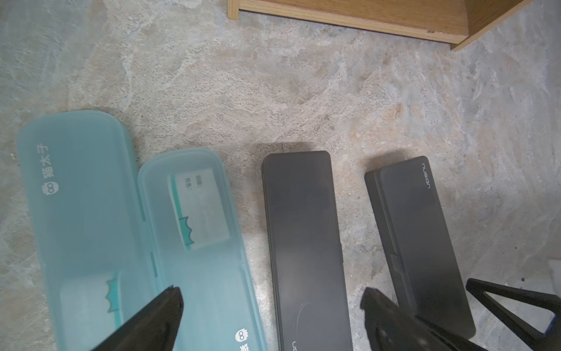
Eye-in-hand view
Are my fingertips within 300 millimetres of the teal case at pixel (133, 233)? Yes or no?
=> yes
